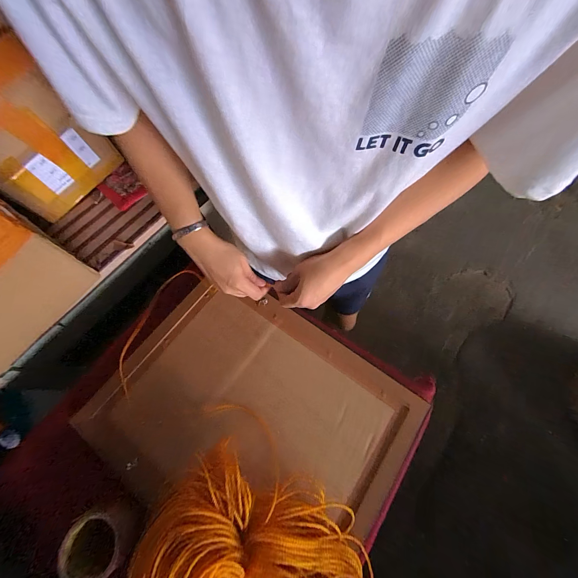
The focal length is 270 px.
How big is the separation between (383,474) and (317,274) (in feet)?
1.19

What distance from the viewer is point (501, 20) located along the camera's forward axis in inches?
6.13

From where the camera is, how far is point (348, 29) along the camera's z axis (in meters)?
0.17

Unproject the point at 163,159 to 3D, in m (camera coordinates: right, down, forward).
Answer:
(-0.170, -0.176, 0.364)

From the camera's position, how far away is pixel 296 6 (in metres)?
0.15

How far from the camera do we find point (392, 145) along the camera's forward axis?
0.783 feet

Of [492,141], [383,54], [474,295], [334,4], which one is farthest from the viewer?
[474,295]

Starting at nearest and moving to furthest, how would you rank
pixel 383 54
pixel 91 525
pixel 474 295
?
pixel 383 54 < pixel 91 525 < pixel 474 295

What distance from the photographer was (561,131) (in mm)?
218

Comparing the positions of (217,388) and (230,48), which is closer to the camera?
(230,48)

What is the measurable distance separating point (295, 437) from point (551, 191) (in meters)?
0.49

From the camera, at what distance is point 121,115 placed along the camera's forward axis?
0.923ft

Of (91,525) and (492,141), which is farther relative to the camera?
(91,525)

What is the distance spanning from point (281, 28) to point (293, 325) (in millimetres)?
453

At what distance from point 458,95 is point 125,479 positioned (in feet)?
2.17

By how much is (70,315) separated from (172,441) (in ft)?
1.30

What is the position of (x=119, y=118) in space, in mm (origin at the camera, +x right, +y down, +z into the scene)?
(-179, -180, 283)

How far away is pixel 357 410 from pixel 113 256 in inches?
24.95

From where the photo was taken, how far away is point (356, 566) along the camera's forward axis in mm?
399

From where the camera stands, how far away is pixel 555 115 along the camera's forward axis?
0.22 m

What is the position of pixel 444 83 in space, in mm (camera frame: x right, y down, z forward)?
(109, -144, 188)

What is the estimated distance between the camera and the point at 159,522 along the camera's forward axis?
40.4 cm
